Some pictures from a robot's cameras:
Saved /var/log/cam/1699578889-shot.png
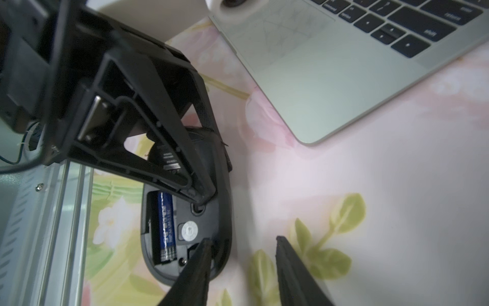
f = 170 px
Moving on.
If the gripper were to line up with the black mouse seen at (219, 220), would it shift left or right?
Left.
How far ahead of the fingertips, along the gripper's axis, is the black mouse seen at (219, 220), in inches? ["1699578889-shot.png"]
0.4 in.
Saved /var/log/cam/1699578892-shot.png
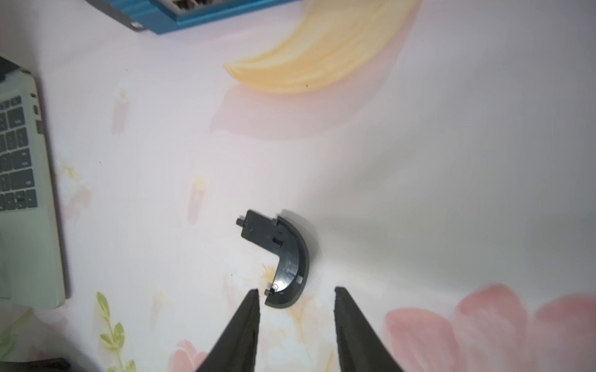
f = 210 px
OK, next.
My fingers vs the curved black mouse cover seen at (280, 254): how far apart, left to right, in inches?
Left: 0.4 in.
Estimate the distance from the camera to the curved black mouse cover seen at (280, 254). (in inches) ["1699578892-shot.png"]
5.5 in.
